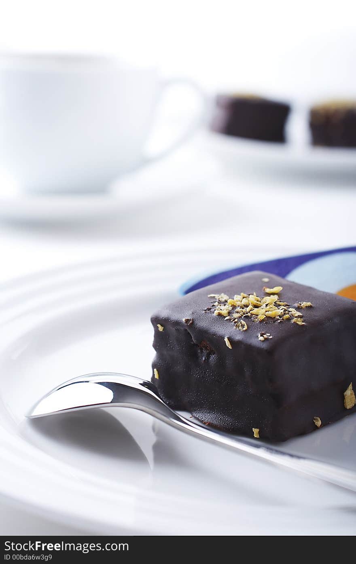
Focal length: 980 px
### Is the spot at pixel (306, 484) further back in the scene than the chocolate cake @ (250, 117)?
nope

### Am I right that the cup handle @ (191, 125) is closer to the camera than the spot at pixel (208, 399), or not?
nope

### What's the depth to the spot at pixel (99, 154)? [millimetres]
478

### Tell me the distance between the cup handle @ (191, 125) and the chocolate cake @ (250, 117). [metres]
0.14

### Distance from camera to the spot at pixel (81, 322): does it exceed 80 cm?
nope

